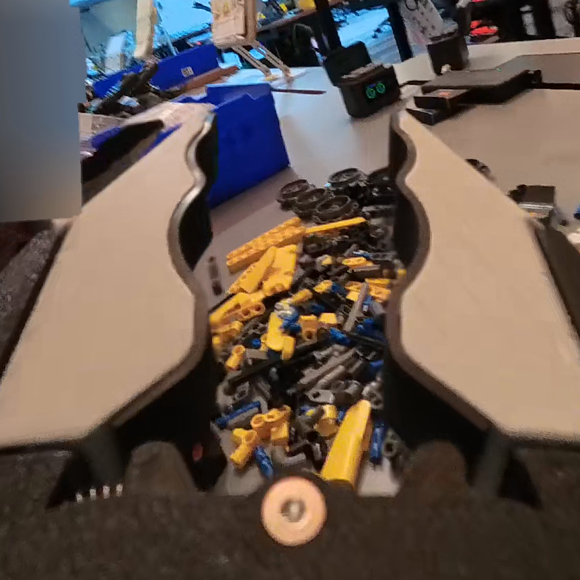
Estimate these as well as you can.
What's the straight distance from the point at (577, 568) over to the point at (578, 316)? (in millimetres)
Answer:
approx 36 millimetres
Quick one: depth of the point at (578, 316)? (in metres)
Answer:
Close to 0.079 metres.
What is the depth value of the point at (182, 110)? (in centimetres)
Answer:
About 61.5 centimetres from the camera.
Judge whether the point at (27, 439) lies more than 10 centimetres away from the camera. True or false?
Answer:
false
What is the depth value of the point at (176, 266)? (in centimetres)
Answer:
It's about 8.8 centimetres away.
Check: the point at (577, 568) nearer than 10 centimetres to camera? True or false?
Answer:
true
